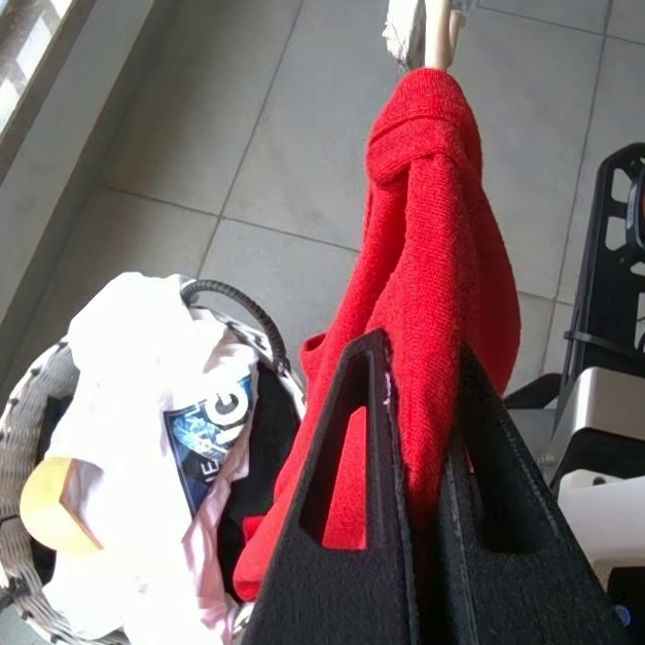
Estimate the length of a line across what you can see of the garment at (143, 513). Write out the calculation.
Real span ≈ 39.3 cm
Edge pixels: (131, 642), (165, 279)
Span in pixels = √((165 - 131)² + (642 - 279)²) = 365 px
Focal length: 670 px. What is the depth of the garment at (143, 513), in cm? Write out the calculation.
Distance = focal length · real span / span in pixels = 670 · 39.3 / 365 = 72.1 cm
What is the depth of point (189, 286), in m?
0.745
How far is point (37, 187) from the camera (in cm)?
106.7
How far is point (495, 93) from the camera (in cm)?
132.8
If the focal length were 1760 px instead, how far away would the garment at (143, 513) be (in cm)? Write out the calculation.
Distance = focal length · real span / span in pixels = 1760 · 39.3 / 365 = 189.5 cm
